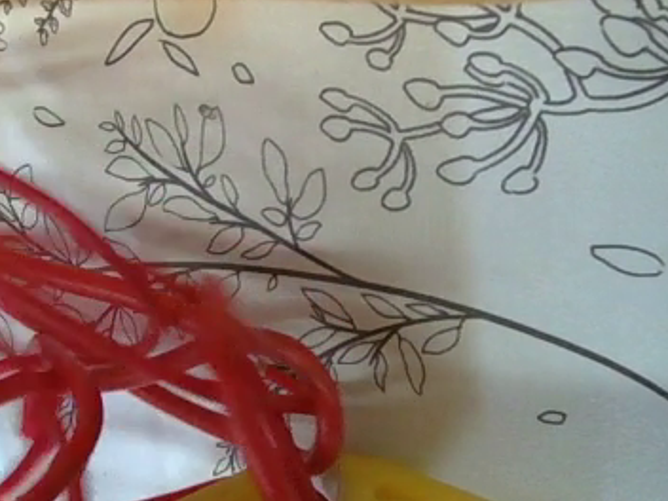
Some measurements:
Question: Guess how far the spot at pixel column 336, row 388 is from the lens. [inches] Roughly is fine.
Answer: 4 in

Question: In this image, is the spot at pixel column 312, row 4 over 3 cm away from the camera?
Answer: yes

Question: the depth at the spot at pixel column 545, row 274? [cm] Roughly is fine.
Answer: 8 cm

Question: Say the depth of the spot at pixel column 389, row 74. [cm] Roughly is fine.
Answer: 8 cm

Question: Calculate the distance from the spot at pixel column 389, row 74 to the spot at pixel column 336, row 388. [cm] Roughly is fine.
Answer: 4 cm

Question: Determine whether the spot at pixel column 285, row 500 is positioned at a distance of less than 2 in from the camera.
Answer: no

